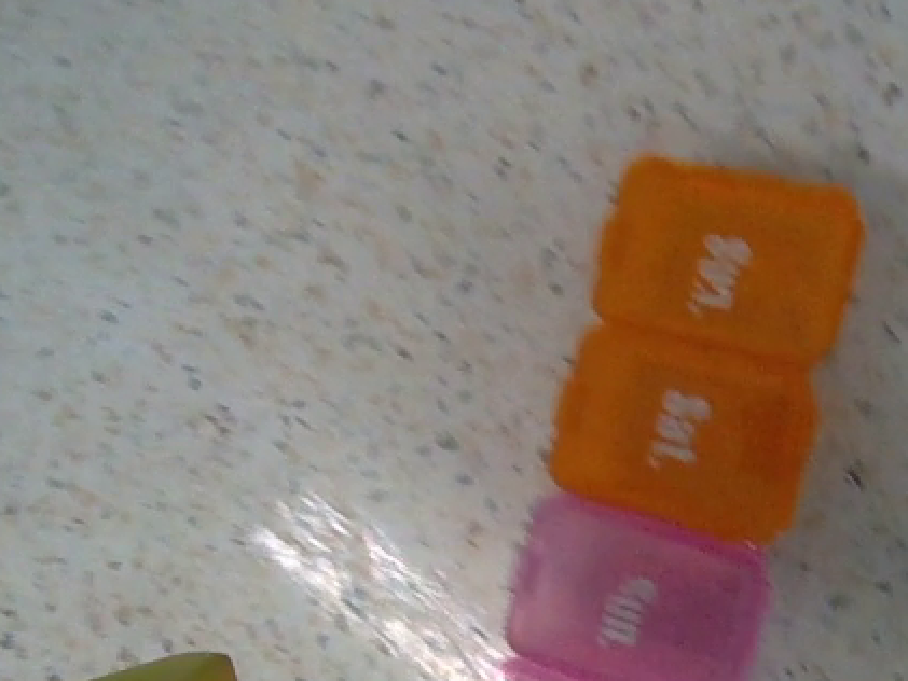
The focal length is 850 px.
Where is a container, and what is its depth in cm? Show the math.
Location: (665, 531)
Edge pixels: (513, 574), (756, 643)
Apparent size = √((756 - 513)² + (643 - 574)²) = 253 px
Real size ≈ 4.1 cm
Distance = focal length × real size / apparent size = 850 × 4.1 / 253 = 13.8 cm
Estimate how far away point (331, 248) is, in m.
0.18
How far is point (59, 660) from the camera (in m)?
0.19
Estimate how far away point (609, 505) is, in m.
0.14
